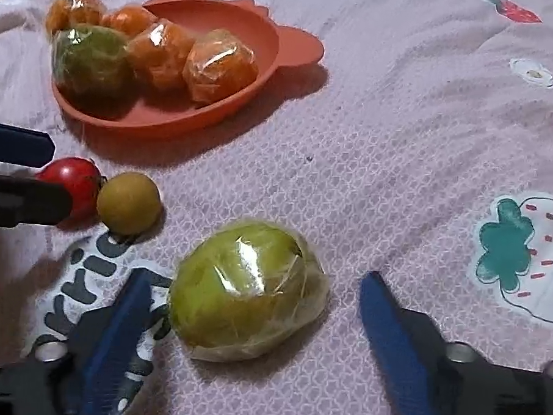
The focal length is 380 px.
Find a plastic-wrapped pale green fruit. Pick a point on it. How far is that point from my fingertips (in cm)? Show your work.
Where the fingertips would meet: at (257, 286), depth: about 12.9 cm
Plastic-wrapped pale green fruit: at (254, 283), depth: about 10.0 cm
Ahead = object depth - fingertip depth = 10.0 - 12.9 = -2.9 cm
Right of the fingertips: about -0.1 cm
Down from the fingertips: about -0.9 cm
Total distance = sqrt(ahead^2 + right^2 + down^2) = sqrt((-2.9)^2 + (-0.1)^2 + (-0.9)^2) = 3.0 cm
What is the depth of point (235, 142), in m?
0.169
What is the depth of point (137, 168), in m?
0.169
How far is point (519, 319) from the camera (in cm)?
10.1
